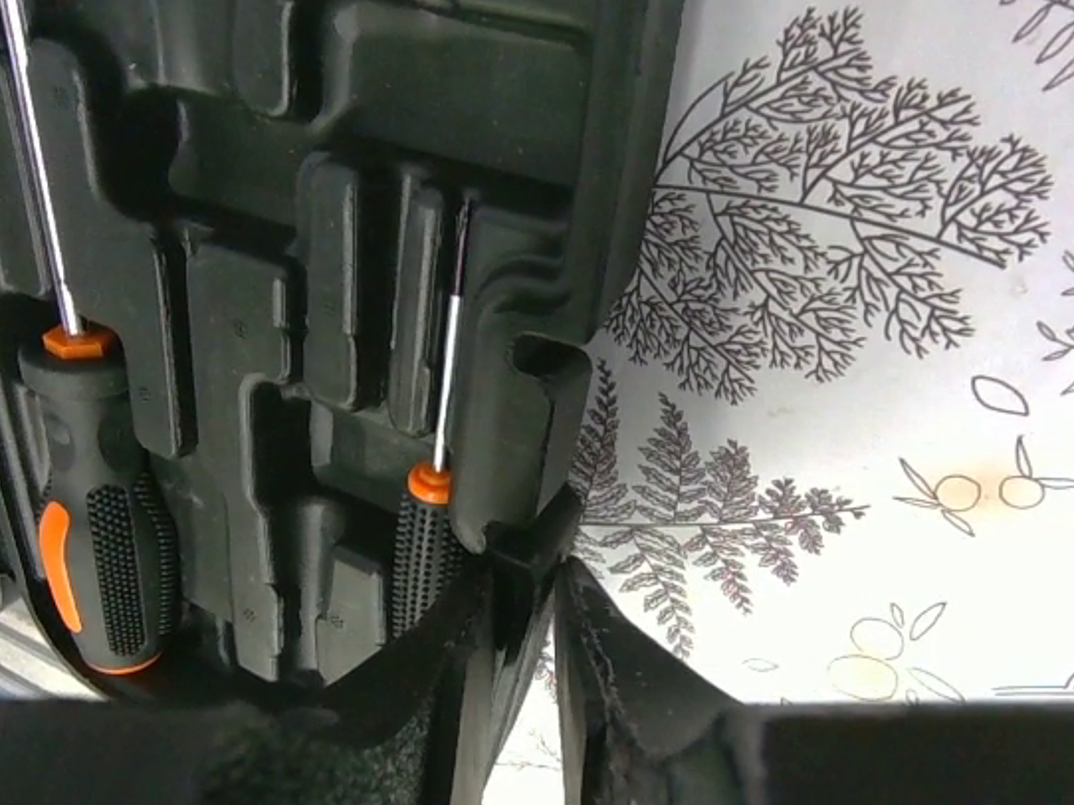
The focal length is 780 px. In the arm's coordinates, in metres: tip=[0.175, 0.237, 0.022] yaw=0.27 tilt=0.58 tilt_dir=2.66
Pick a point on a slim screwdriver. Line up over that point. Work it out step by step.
Slim screwdriver: pixel (107, 532)
Where the gripper would land: (565, 528)
Error right in the picture ≈ -0.106 m
Error up in the picture ≈ -0.012 m
Picture right, in the arm's axes = (cos(yaw), sin(yaw)) = (cos(0.27), sin(0.27)) = (0.964, 0.267)
Picture up, in the arm's axes = (-sin(yaw), cos(yaw)) = (-0.267, 0.964)
Move = error right × picture right + error up × picture up = -0.106 × (0.964, 0.267) + (-0.012) × (-0.267, 0.964) = (-0.099, -0.040) m
Goal = tip + move = (0.175, 0.237) + (-0.099, -0.040) = (0.076, 0.197) m
Distance to move = √((-0.099)² + (-0.040)²) = 0.107 m
Lined up already (within 0.02 m)? 0.107 ≥ 0.02, so no
